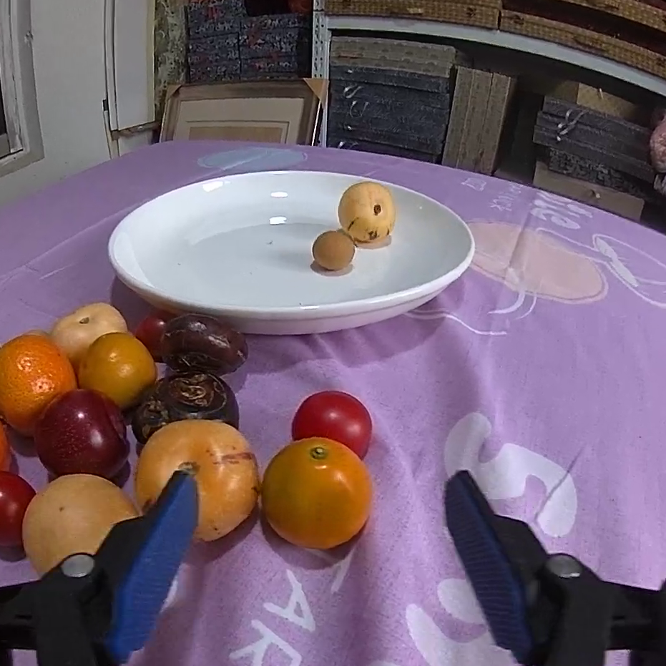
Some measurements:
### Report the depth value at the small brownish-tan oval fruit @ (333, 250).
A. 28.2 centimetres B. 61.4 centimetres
A.

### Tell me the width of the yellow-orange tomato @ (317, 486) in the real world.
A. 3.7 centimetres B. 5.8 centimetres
A.

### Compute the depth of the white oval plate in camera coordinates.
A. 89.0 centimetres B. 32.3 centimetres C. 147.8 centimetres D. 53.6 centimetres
B.

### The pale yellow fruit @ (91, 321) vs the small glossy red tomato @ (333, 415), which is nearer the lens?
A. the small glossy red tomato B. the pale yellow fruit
A.

